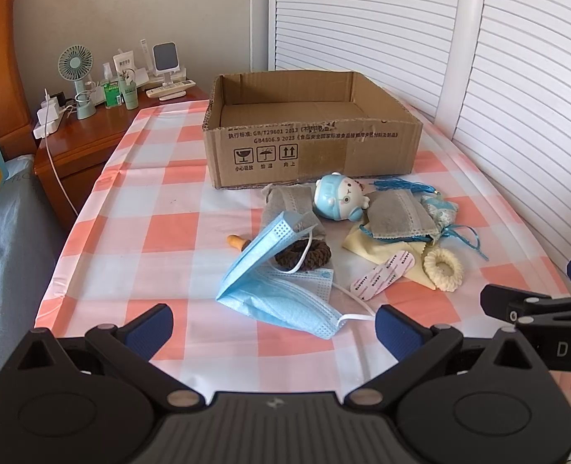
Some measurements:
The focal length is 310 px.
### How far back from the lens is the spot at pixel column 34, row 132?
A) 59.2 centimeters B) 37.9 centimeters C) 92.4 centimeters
A

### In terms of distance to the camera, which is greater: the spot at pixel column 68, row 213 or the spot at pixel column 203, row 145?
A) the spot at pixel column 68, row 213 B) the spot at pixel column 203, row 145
A

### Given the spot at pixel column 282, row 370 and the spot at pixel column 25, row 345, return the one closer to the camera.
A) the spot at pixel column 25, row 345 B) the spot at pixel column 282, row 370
A

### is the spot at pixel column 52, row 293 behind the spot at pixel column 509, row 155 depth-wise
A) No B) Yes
A

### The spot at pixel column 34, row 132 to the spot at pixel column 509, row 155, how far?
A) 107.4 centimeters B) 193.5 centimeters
A

